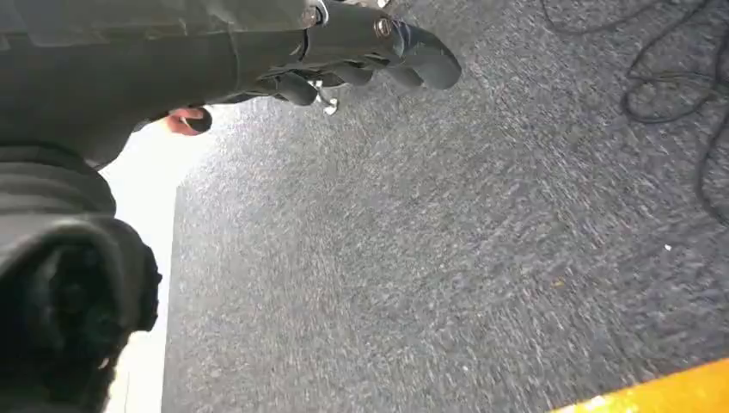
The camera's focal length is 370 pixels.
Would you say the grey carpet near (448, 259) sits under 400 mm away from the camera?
no

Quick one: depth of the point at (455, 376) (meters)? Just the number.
0.650

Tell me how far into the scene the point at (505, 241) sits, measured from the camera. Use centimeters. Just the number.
63.1

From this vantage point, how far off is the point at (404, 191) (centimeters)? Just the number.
83.1

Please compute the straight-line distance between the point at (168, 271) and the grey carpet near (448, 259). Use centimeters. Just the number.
171.7

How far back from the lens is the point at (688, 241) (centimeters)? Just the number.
45.5

